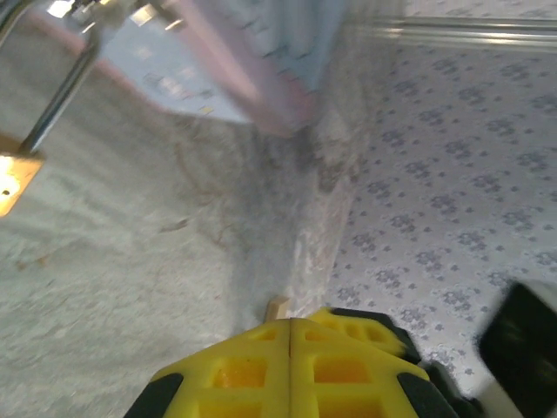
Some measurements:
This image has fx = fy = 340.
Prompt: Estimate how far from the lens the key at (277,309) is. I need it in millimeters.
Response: Roughly 384 mm from the viewpoint.

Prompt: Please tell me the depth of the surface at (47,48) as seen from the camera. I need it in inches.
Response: 4.8 in.

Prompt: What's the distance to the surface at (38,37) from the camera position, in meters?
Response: That's 0.120 m.

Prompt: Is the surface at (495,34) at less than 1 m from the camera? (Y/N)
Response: Y.

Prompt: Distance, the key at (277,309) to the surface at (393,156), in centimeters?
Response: Around 43.8 cm, point to point.

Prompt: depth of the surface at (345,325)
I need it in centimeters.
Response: 14.5 cm.

